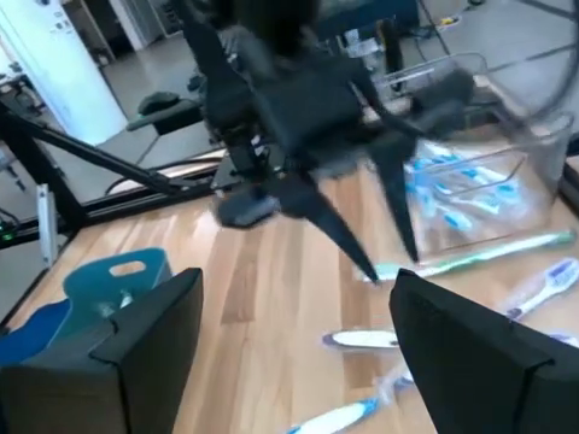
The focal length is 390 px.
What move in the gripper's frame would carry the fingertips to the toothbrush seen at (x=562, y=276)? right 237 mm, down 101 mm, forward 186 mm
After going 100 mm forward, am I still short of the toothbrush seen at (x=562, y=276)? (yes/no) yes
